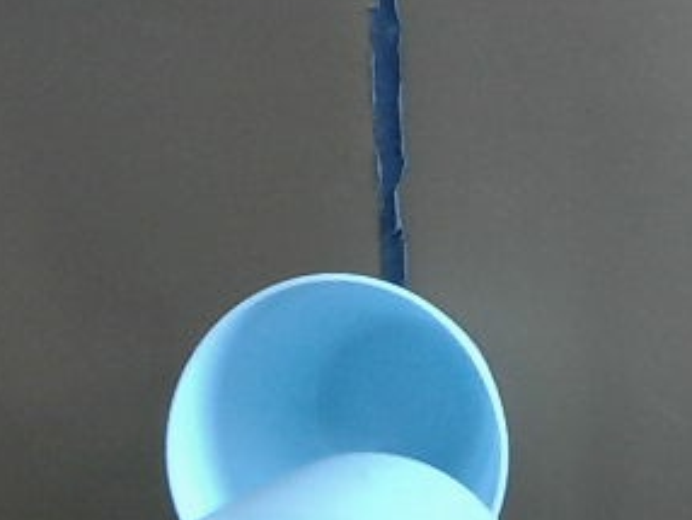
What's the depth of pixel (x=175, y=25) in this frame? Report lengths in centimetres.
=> 35.2 cm
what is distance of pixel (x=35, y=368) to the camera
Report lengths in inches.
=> 14.3 in
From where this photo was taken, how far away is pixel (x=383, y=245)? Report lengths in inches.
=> 13.3 in
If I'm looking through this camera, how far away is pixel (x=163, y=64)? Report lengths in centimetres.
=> 35.3 cm
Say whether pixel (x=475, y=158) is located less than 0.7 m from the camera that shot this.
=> yes
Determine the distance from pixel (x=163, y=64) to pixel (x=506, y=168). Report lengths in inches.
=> 4.4 in
